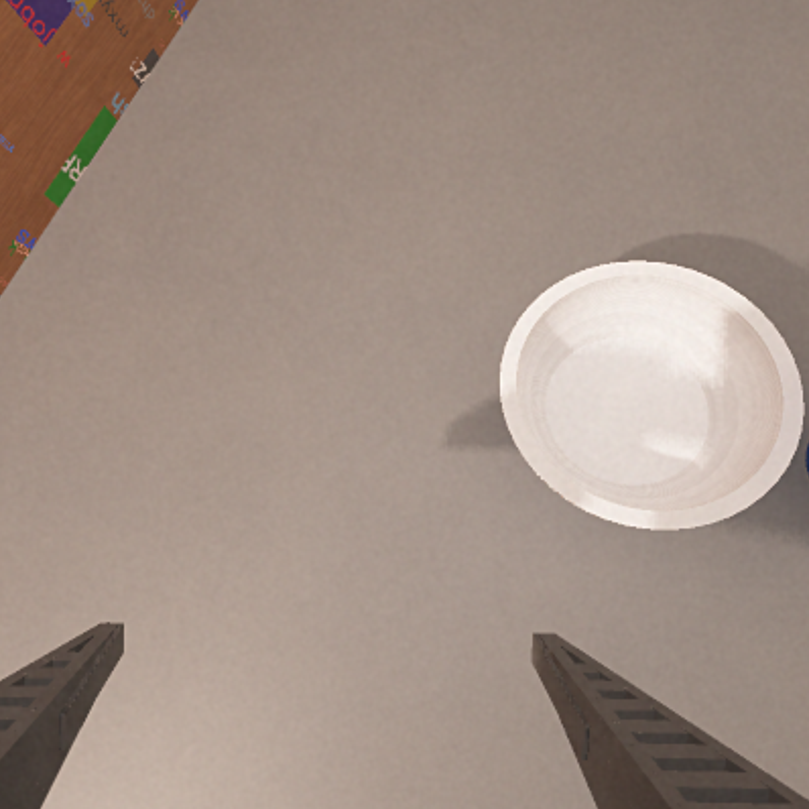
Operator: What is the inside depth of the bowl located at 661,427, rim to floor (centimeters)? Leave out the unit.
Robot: 3
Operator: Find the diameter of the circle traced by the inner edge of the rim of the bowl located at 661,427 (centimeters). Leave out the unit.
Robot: 7
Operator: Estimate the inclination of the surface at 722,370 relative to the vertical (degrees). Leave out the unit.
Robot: 27
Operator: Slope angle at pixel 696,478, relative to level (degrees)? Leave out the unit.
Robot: 62
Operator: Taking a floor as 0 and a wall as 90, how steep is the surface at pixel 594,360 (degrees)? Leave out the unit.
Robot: 0
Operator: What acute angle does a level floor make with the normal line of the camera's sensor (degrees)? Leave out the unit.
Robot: 73
